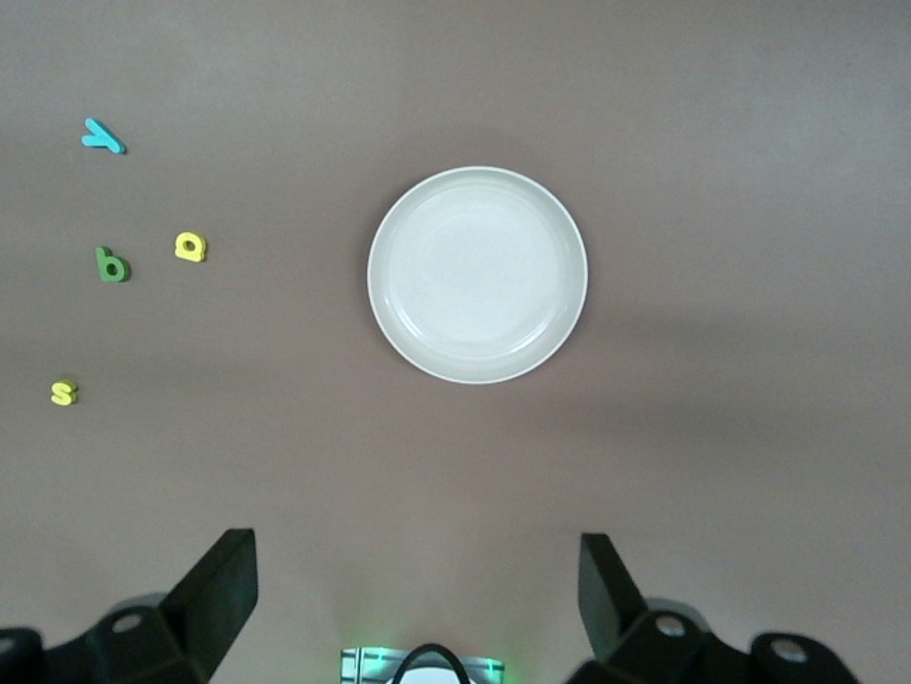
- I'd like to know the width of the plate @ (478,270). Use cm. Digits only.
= 19.8
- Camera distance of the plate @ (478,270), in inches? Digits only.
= 20.2
